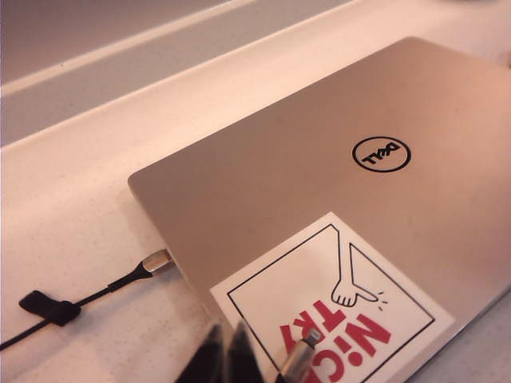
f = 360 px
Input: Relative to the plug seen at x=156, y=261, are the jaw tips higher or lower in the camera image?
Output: The jaw tips are lower in the camera image.
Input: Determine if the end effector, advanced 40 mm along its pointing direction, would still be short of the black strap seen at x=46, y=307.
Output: Yes
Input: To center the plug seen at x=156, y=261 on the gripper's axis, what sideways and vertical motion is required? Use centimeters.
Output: To line the gripper up with the plug seen at x=156, y=261 in its own frame, it should move 6.0 cm to the left and 7.4 cm down.
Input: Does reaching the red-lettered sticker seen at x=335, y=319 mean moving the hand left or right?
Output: Right.
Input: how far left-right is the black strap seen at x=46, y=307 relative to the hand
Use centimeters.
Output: I'd say 12.9 cm to the left.
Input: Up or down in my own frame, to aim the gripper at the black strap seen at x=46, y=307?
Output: In the tool frame, the vertical direction toward the black strap seen at x=46, y=307 is down.
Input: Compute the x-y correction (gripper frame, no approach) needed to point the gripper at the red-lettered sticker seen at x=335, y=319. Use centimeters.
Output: Go 4.6 cm to the right and 6.7 cm down.
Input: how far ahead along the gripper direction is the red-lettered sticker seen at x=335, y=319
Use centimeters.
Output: It's 6.6 cm.
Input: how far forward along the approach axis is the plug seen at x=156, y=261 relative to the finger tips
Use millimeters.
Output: 119 mm.
